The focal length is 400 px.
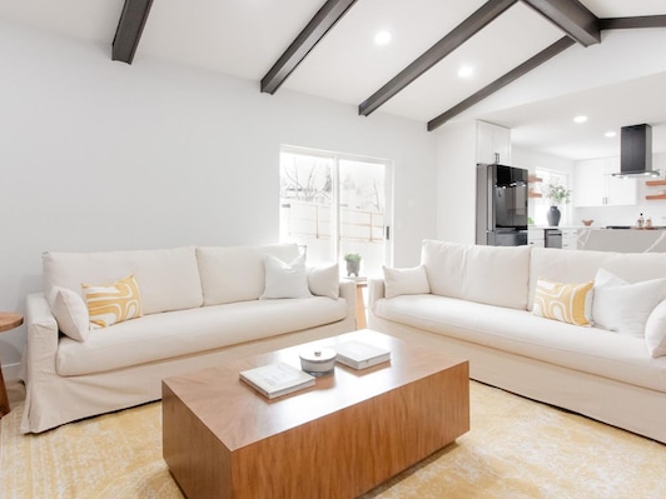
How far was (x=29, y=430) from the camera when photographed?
1.93 m

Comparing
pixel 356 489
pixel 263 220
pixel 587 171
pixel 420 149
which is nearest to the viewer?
pixel 356 489

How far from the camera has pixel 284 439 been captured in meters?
1.26

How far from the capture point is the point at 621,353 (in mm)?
2013

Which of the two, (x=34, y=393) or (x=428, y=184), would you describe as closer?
(x=34, y=393)

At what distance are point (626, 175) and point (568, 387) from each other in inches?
180

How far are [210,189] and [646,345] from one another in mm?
3229

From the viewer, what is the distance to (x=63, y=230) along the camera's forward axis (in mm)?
2881

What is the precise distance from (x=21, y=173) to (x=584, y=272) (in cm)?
383

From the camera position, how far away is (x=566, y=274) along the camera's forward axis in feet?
8.93

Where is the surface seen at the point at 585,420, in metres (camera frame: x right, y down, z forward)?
(1.32, 0.90, 2.15)

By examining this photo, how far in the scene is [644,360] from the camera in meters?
1.93

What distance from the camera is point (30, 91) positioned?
273 centimetres

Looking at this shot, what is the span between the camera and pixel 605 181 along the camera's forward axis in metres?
7.75

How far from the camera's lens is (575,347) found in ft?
7.09

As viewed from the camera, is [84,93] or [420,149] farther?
[420,149]

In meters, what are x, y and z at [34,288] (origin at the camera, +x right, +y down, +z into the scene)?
(-2.13, 0.28, 2.77)

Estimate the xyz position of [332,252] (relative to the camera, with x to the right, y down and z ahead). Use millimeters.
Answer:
(-15, 30, 4686)

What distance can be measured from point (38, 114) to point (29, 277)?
1.15m

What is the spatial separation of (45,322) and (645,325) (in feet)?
10.2

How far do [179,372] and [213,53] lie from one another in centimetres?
257

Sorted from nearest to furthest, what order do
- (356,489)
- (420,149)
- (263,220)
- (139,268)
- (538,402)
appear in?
(356,489) < (538,402) < (139,268) < (263,220) < (420,149)

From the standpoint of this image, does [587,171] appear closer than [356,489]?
No
